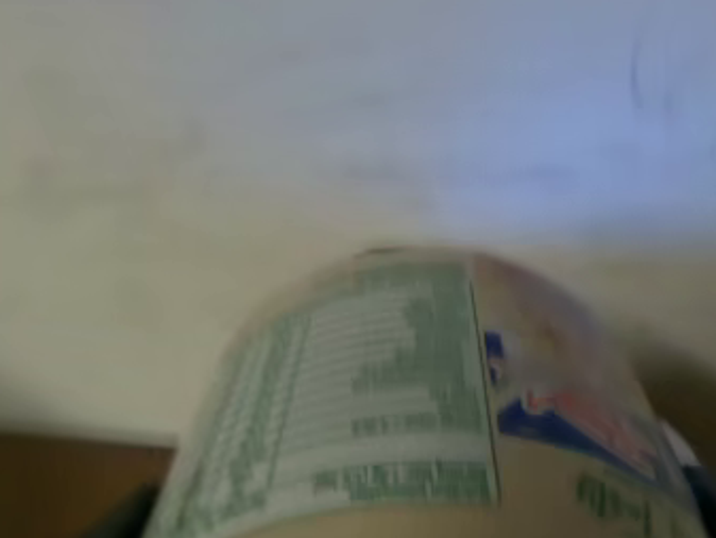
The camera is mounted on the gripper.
[request] Is the camera closer to the jar located at (419,434) than to the spot at pixel (674,54)?
[reply] yes
[request] Is the camera closer to the spot at pixel (672,409) than to the spot at pixel (328,436)?
[reply] no
[request] Is the camera closer to the spot at pixel (62,47) than to the spot at pixel (32,292)?
[reply] yes
